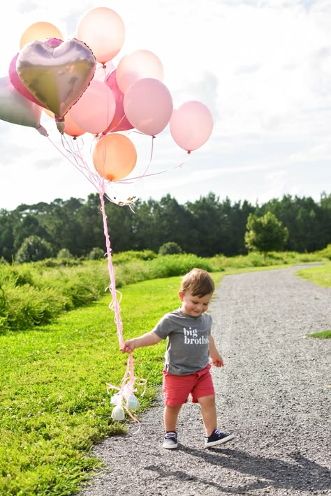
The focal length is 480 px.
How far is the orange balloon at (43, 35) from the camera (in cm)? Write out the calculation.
Opposite edges: (19, 45), (62, 35)
True span ~ 40.2 cm
Span in the image = sqrt((62 - 19)**2 + (45 - 35)**2) = 44 px
Depth = focal length * true span / span in the image = 480 * 40.2 / 44 = 438.5 cm
